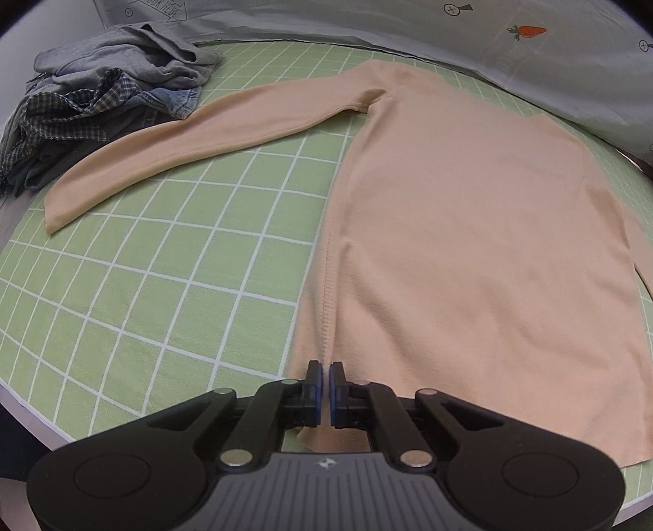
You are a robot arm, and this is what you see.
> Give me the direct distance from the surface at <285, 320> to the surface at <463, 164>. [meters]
Best guess: 0.220 m.
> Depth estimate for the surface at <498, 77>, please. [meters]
0.391 m.
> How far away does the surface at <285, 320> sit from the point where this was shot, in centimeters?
18.2 cm, roughly.
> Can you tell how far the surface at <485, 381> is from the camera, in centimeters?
The depth is 15.8 cm.
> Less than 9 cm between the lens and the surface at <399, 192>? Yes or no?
no
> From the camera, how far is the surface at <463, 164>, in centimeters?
25.0 cm.
